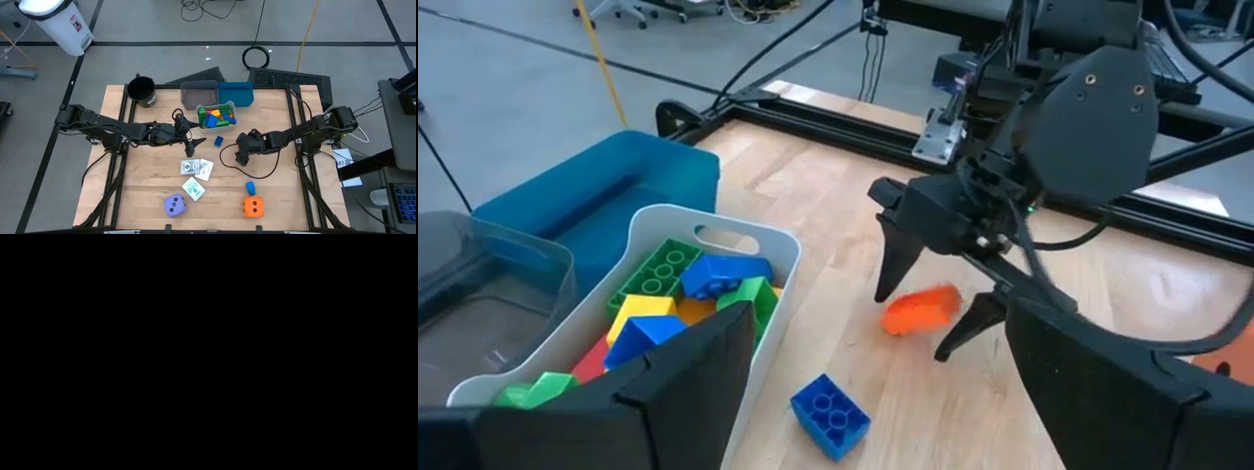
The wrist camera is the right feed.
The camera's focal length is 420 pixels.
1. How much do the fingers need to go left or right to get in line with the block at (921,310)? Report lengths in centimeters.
right 5.5 cm
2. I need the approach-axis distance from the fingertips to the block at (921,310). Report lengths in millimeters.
206 mm
